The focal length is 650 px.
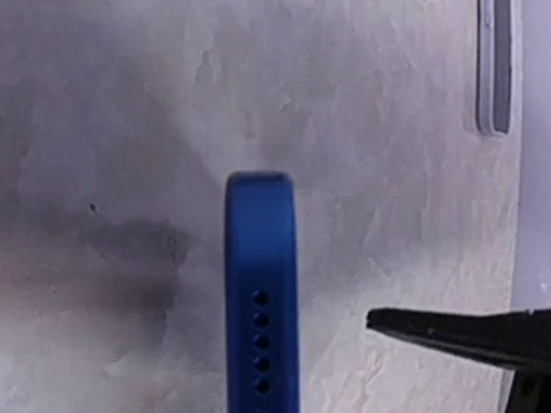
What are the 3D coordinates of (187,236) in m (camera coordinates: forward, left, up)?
(0.205, 0.028, -0.010)

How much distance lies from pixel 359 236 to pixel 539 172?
1.587 ft

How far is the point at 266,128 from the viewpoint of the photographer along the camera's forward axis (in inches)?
9.36

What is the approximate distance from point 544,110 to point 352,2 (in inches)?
19.80

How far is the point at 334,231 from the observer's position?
0.953 ft

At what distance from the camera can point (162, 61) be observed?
0.188 m

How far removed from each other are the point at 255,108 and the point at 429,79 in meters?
0.196

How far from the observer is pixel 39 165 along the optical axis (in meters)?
0.153

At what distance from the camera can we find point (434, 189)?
409 millimetres

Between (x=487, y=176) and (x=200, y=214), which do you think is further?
(x=487, y=176)

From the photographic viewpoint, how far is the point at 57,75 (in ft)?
0.510

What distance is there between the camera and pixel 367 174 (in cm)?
31.7

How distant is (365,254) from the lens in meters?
0.323

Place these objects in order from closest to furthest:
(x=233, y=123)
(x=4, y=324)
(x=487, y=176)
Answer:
(x=4, y=324)
(x=233, y=123)
(x=487, y=176)

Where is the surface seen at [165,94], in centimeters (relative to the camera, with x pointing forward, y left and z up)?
(19.1, 3.3, 3.4)

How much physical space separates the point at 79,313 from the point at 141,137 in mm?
53

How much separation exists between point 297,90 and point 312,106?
0.043 feet

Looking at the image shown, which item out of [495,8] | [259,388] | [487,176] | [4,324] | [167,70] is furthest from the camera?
[487,176]

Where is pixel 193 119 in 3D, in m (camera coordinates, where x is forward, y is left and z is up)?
(0.203, 0.026, 0.027)

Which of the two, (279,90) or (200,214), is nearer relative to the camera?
(200,214)

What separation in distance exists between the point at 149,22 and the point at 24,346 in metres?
0.098

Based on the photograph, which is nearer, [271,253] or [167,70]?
[271,253]

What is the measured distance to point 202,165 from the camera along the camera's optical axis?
0.682 feet
